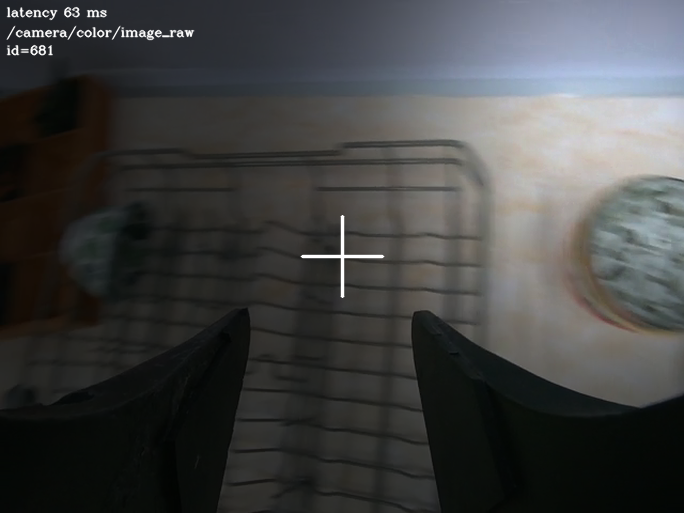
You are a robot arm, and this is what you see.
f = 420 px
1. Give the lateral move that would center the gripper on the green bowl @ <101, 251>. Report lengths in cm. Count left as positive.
23.0
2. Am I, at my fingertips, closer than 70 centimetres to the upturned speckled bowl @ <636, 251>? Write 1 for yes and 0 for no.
1
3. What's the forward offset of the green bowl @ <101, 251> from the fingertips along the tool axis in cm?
18.8
